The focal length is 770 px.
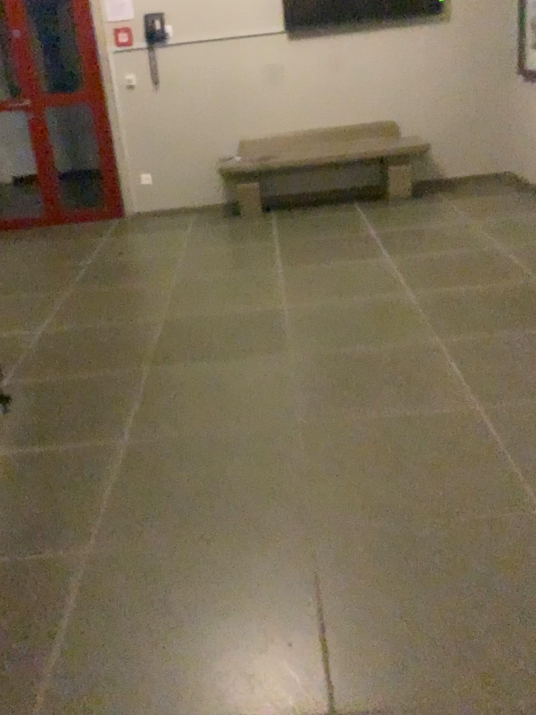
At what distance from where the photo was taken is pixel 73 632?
2.04 m

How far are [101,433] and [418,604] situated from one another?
4.93 ft

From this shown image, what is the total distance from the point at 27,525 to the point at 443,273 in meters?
2.84

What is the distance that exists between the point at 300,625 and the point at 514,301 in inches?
96.5

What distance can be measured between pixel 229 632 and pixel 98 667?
0.34 meters

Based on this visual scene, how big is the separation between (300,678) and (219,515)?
0.72 metres

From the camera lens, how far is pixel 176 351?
3.76m

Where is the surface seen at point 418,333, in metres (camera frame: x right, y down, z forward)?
(0.72, -0.11, 3.67)

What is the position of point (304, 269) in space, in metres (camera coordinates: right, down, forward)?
(0.23, -0.55, 4.75)

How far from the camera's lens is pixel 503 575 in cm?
209

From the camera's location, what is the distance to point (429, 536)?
2.27 metres

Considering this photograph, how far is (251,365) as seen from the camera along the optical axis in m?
3.52

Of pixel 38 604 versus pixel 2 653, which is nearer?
pixel 2 653

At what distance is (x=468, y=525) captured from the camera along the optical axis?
230 cm

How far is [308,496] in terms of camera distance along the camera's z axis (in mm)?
2516

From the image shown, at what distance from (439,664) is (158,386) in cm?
189

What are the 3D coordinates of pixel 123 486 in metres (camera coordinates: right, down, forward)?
(-0.50, 0.45, 2.67)

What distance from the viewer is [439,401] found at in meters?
3.03

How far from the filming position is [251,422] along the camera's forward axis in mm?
3023
